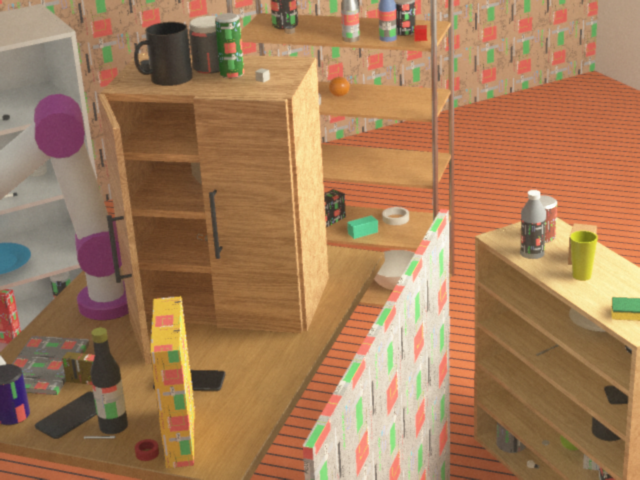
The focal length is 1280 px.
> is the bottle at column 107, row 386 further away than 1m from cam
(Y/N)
Y.
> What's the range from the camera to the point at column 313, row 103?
Around 2.89m.
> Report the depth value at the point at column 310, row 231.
Around 2.93m.
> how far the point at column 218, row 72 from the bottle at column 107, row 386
Around 0.74m.
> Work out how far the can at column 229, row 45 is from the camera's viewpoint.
Around 2.76m.
